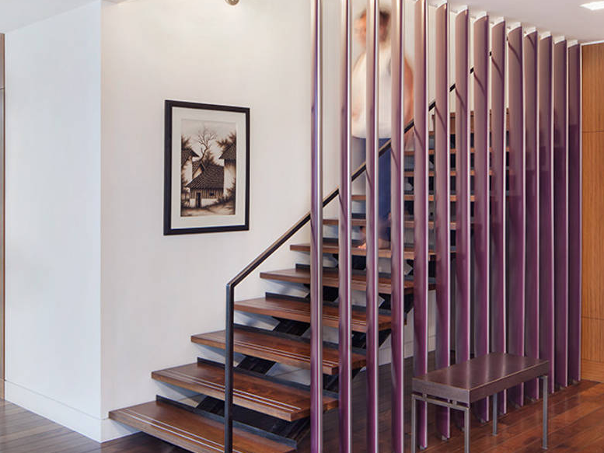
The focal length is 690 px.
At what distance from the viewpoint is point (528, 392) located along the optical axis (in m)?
5.11

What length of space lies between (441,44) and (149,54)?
176 cm

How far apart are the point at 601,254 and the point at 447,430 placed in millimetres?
2293

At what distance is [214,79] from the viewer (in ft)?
15.0

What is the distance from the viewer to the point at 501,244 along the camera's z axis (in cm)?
480

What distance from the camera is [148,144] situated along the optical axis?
425cm

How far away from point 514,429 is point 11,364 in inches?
136

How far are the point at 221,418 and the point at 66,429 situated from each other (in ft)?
3.56

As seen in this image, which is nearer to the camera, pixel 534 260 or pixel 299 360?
pixel 299 360

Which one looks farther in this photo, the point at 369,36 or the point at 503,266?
the point at 503,266

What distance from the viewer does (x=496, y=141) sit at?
4.77 m

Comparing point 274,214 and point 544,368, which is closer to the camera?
point 544,368

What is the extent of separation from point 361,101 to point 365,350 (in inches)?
95.5

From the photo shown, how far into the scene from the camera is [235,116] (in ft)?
15.4

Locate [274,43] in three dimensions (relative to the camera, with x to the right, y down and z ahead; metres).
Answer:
(-0.20, -1.32, 5.01)

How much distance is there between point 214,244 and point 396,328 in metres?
1.42

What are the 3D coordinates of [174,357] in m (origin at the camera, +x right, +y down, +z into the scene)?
(-0.83, 0.85, 4.47)

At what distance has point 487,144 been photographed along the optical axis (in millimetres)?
4522

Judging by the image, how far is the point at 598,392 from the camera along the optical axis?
5.34 m

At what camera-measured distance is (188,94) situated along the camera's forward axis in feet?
14.6

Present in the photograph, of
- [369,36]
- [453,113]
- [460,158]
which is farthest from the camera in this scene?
[453,113]

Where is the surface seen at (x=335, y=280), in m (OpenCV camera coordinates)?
(0.22, 0.36, 4.61)

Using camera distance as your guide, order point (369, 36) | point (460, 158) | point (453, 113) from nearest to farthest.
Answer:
point (369, 36) < point (460, 158) < point (453, 113)
